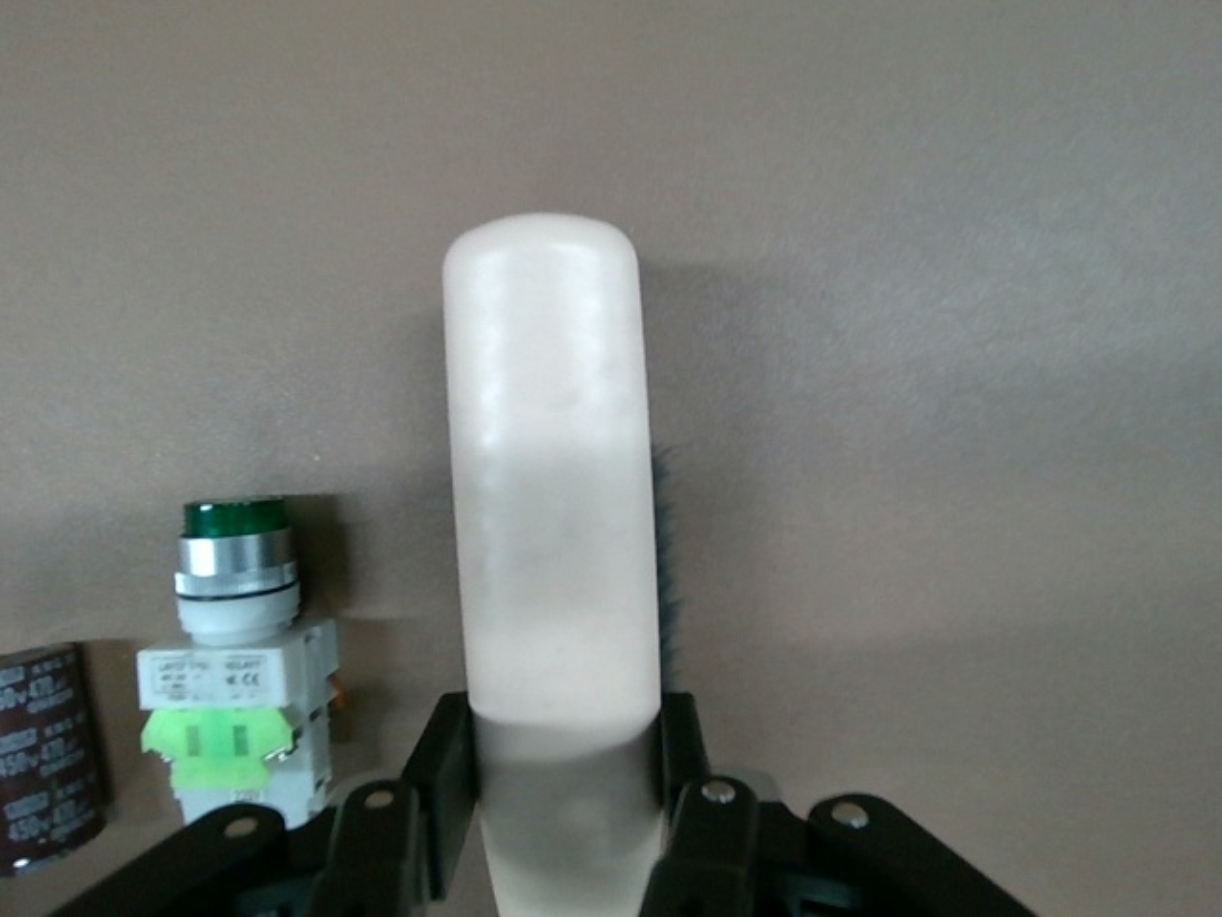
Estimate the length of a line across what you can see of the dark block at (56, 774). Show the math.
True size: about 5.2 cm
Edges: (56, 646), (56, 854)
Size in the image = 854 - 646 = 208 px
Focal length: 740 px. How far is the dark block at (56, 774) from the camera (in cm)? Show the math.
Depth = focal length * true size / size in the image = 740 * 5.2 / 208 = 18.5 cm
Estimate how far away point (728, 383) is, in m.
0.185
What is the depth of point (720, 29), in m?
0.181
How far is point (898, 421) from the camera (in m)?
0.183
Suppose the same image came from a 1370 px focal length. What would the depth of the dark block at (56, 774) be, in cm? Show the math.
Depth = focal length * true size / size in the image = 1370 * 5.2 / 208 = 34.2 cm
